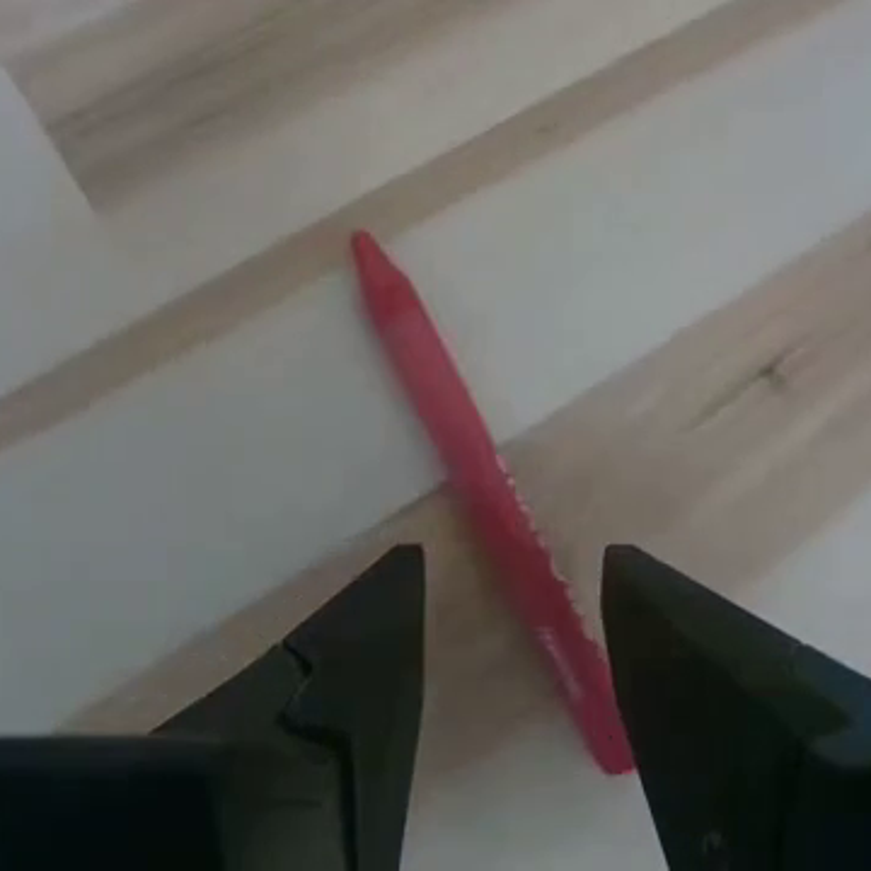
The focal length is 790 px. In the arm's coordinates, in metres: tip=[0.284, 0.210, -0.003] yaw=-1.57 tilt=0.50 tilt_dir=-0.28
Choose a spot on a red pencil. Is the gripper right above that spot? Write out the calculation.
Red pencil: at (538, 593)
Spot straight below the gripper: (503, 574)
Gap right in the image ≈ 0.005 m
Gap up in the image ≈ -0.003 m
Image right, in the arm's axes = (cos(yaw), sin(yaw)) = (cos(-1.57), sin(-1.57)) = (0.001, -1.000)
Image up, in the arm's axes = (-sin(yaw), cos(yaw)) = (1.000, 0.001)
Move = gap right × image right + gap up × image up = 0.005 × (0.001, -1.000) + (-0.003) × (1.000, 0.001) = (-0.003, -0.005) m
Target = tip + move = (0.284, 0.210) + (-0.003, -0.005) = (0.281, 0.205) m
Distance to move = √((-0.003)² + (-0.005)²) = 0.006 m
Lined up (within 0.02 m)? 0.006 < 0.02, so yes
